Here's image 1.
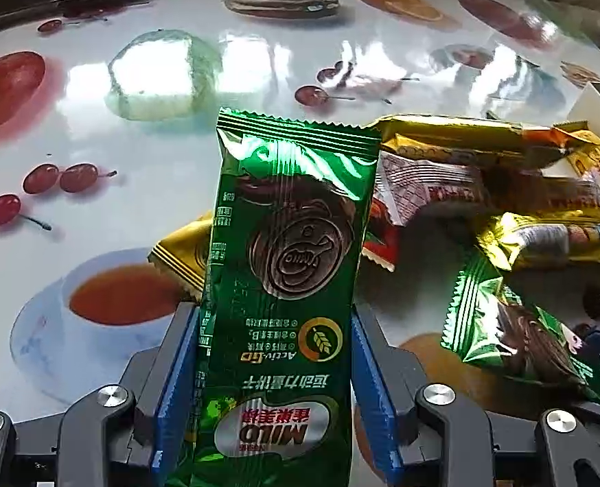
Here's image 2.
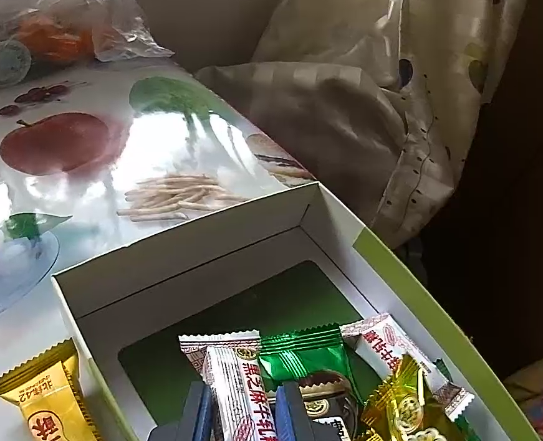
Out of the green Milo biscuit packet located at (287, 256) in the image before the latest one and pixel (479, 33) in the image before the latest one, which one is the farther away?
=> pixel (479, 33) in the image before the latest one
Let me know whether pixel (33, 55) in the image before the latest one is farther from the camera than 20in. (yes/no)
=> no
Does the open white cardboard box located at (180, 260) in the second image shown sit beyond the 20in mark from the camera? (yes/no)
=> no
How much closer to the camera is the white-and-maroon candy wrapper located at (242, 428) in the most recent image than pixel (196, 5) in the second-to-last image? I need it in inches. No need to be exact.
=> 7in
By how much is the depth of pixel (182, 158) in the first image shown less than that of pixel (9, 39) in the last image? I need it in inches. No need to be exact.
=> 3in
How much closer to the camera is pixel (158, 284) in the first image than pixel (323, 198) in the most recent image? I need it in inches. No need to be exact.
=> 2in
